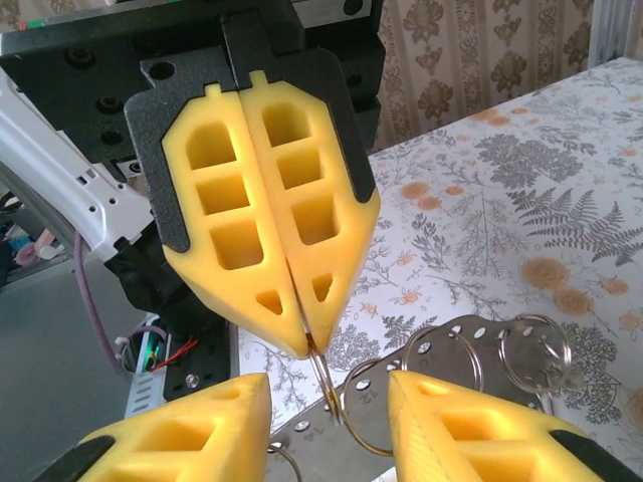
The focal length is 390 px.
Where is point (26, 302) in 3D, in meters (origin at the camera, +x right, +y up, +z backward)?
(-0.498, -0.104, -0.649)

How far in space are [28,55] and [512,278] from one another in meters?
0.400

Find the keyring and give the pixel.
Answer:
(324, 375)

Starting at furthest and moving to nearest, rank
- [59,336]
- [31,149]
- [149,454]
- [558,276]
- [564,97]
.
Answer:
[564,97] → [59,336] → [558,276] → [31,149] → [149,454]

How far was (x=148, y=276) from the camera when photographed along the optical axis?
0.374 meters

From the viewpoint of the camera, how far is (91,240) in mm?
360

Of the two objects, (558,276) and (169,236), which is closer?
(169,236)

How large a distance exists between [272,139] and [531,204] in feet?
1.452

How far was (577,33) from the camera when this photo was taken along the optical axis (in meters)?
0.694

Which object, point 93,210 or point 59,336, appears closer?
point 93,210

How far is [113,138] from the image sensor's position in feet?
0.386

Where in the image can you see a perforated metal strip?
(452,351)

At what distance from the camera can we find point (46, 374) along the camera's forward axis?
1.627ft

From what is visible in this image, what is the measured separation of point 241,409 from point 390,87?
0.693 meters

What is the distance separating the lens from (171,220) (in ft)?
0.281

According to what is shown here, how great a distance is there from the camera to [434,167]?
577 mm

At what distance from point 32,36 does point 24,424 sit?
0.515 metres

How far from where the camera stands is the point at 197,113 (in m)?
0.090

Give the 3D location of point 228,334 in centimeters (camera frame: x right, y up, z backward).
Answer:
(-10.9, -10.7, -44.6)
